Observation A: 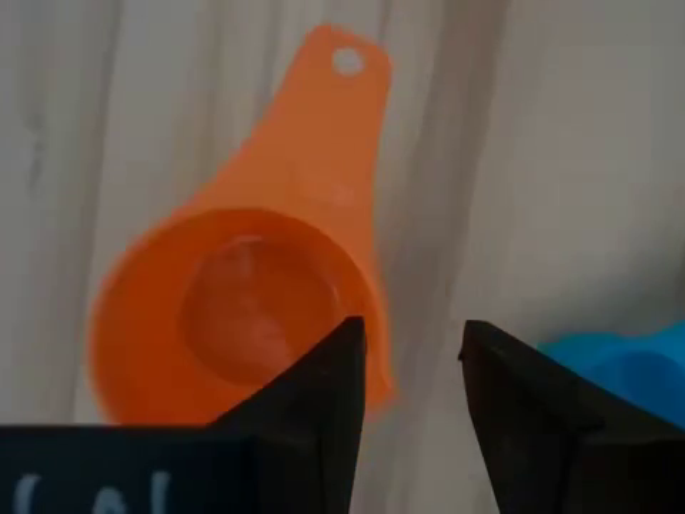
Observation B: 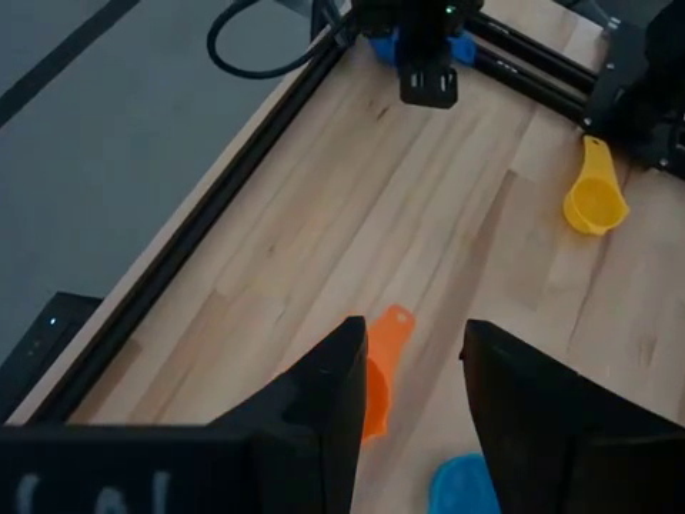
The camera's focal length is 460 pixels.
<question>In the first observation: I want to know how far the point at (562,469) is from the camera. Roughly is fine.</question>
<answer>60mm.</answer>
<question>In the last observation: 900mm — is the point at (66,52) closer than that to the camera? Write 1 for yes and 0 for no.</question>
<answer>0</answer>
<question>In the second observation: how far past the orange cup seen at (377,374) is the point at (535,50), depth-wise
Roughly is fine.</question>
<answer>210mm.</answer>
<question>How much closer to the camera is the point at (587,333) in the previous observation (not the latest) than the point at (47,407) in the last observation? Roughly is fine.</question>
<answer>213mm.</answer>
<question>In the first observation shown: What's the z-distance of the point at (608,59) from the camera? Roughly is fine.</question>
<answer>200mm.</answer>
